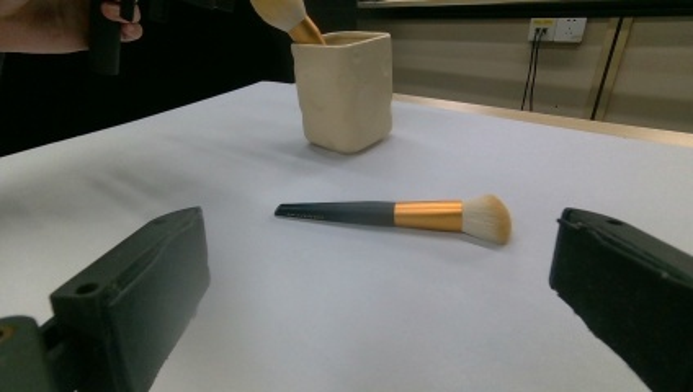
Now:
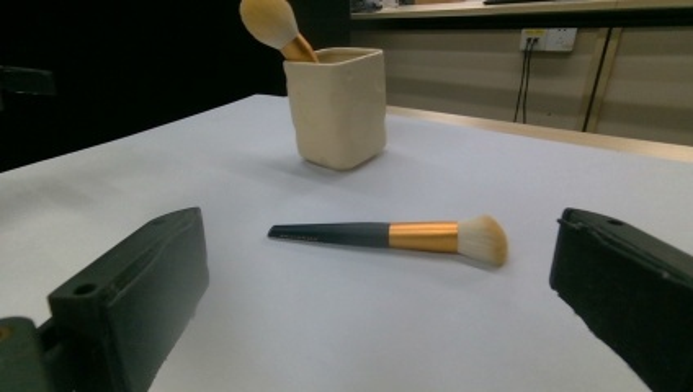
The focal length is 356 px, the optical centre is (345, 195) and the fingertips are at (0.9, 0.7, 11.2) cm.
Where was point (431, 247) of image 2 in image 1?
[435, 226]
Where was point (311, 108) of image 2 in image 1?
[318, 91]
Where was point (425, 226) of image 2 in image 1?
[430, 205]
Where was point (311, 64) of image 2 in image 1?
[319, 46]
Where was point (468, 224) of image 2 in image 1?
[472, 203]
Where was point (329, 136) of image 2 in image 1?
[336, 119]
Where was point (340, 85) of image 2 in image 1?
[347, 68]
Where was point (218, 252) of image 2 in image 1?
[224, 229]
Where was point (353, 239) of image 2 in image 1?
[359, 218]
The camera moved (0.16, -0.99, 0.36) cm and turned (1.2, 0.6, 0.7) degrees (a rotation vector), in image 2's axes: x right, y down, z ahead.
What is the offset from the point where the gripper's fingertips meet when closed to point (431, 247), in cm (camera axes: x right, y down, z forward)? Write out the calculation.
Match in image 1: (435, 226)
Lens distortion: small
Corrected for the turn = (435, 226) rotated by (-1.2, -0.6, -0.7) degrees = (432, 232)
Disparity in y = 232 - 247 = -15 px
Pixels from centre = 232 - 195 = 37 px
Depth = (focal length * move down - pixels from centre * move ahead) / disparity = (356 * (-0.99) - 37 * 0.36) / (-15) = (-352.44 - 13.32) / (-15) = -365.76 / (-15) = 24.4 cm
Right of the camera = (x - centre x) * depth / focal length = (431 - 345) * 24.4 / 356 = 5.9 cm
Down from the camera = (y - centre y) * depth / focal length = (247 - 195) * 24.4 / 356 = 3.6 cm
Offset = (right, down, depth) - fingertips = (5.9, 3.6, 24.4) - (0.9, 0.7, 11.2) = (5.0, 2.9, 13.2) cm
Between the fingers? no
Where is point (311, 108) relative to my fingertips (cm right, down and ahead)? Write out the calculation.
Match in image 1: (318, 91)
Lens distortion: small
Corrected for the turn = (318, 91) rotated by (-1.2, -0.6, -0.7) degrees = (313, 99)
Disparity in y = 99 - 108 = -9 px, too small to triangulate
Depth ≈ 34.5 cm
Right of the camera = (x - centre x) * depth / focal length = (311 - 345) * 34.5 / 356 = -3.3 cm
Down from the camera = (y - centre y) * depth / focal length = (108 - 195) * 34.5 / 356 = -8.4 cm
Offset = (right, down, depth) - fingertips = (-3.3, -8.4, 34.5) - (0.9, 0.7, 11.2) = (-4.2, -9.1, 23.3) cm
Between the fingers? no
